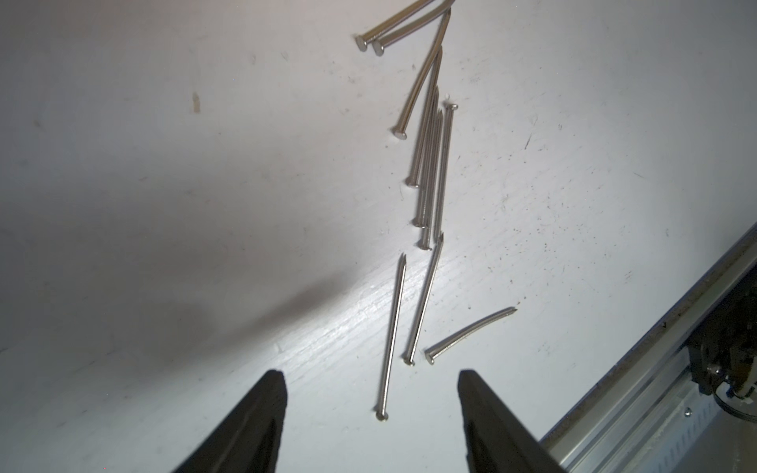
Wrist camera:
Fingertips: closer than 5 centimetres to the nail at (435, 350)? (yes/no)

no

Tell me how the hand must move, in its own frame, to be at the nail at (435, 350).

right 3.7 centimetres, then down 4.8 centimetres, then forward 5.4 centimetres

